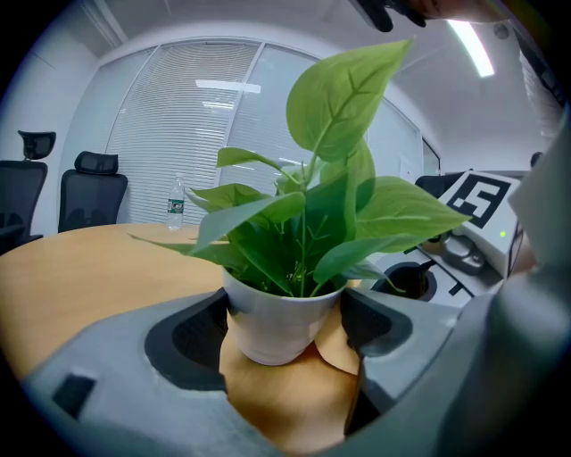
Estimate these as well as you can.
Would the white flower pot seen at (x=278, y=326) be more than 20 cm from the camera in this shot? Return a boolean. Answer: false
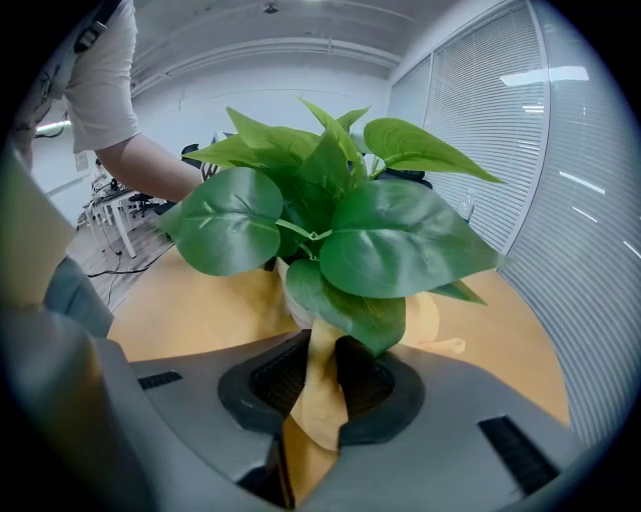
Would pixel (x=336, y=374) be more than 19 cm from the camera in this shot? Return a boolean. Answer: false
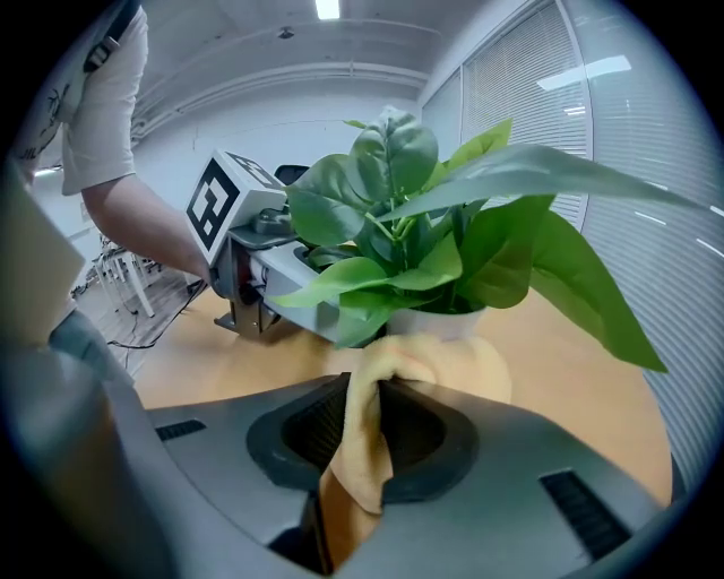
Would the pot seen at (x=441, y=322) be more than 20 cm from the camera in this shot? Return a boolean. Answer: false
